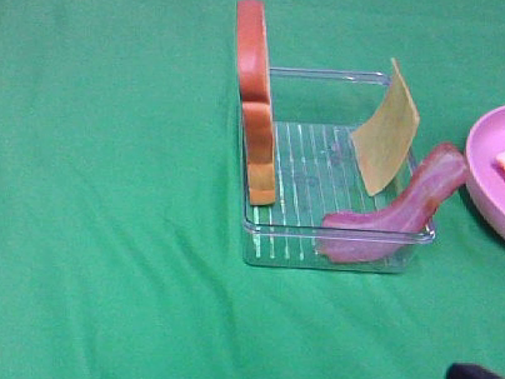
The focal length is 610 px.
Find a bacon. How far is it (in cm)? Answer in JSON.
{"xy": [444, 170], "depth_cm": 42.8}
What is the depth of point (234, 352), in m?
0.415
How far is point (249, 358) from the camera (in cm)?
41.2
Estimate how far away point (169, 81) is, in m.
0.609
